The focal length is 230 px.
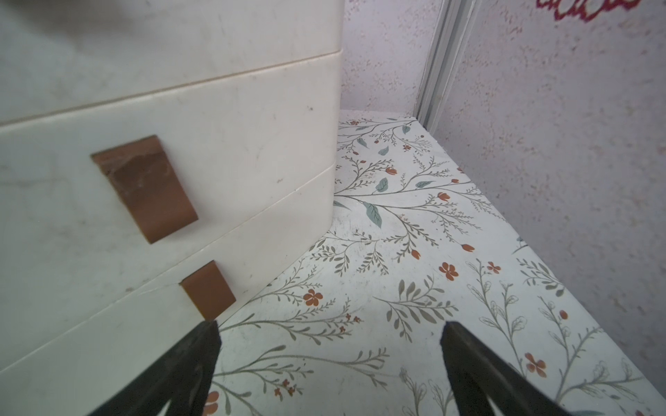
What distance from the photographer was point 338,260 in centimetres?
22.0

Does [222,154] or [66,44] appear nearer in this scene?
[66,44]

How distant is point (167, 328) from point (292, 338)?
8.0 cm

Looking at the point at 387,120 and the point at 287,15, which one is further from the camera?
the point at 387,120

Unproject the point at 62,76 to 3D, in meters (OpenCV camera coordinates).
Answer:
(-0.077, -0.034, 0.067)

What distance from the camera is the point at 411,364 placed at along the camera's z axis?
163mm

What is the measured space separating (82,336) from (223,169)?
92mm

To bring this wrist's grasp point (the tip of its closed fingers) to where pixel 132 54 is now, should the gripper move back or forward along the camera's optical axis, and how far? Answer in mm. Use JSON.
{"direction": "back", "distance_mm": 20}

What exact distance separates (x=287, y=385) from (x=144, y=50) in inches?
6.98

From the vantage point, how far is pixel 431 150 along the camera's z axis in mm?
372

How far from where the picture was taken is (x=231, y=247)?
0.147 metres

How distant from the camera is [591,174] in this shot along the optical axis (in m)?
0.233

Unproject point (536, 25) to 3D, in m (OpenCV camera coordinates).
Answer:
(0.247, -0.199, 0.278)

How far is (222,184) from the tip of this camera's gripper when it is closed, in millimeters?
86

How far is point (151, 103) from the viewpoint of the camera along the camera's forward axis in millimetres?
84

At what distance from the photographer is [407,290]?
202mm

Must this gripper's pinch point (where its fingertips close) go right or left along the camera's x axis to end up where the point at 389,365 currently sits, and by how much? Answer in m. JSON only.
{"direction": "right", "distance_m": 0.040}

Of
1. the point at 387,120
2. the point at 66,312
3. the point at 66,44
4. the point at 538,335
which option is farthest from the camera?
the point at 387,120

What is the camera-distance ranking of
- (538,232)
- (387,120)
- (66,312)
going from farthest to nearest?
(387,120)
(538,232)
(66,312)

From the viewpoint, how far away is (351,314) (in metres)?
0.185

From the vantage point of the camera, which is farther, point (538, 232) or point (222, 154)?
point (538, 232)

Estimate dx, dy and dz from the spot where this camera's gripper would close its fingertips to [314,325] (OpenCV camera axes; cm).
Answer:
(-1.3, 3.6, 8.3)

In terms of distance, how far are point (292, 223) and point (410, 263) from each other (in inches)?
4.62

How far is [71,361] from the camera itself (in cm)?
10.6

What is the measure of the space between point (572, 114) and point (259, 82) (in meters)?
0.323

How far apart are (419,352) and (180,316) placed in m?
0.162

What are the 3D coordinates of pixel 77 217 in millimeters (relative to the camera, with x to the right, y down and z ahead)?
(-91, 5, 83)
